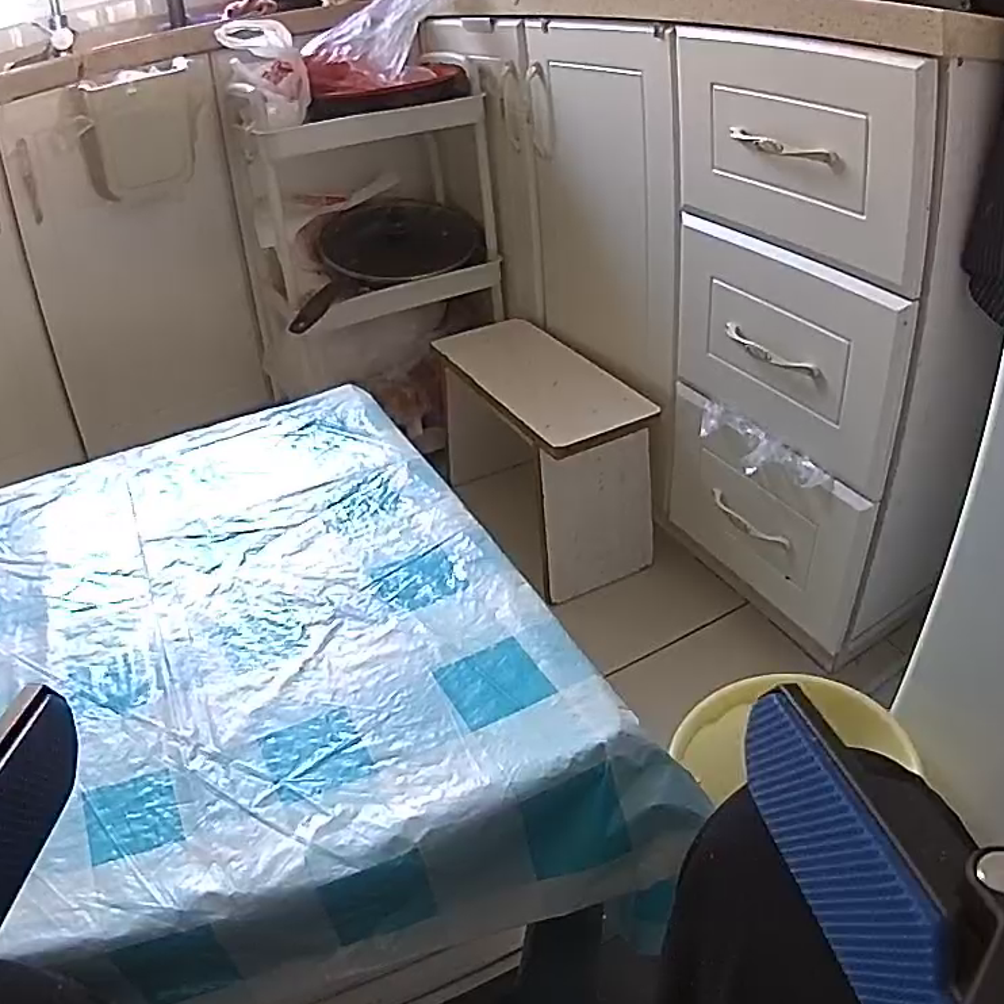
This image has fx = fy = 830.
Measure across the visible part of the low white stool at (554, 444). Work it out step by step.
Physical size: about 40.7 cm
Endpoints: (538, 328), (575, 595)
Size in the image = sqrt((575 - 538)^2 + (595 - 328)^2) = 270 px
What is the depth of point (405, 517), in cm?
62.9
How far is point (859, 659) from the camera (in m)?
0.955
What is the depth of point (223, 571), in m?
0.599
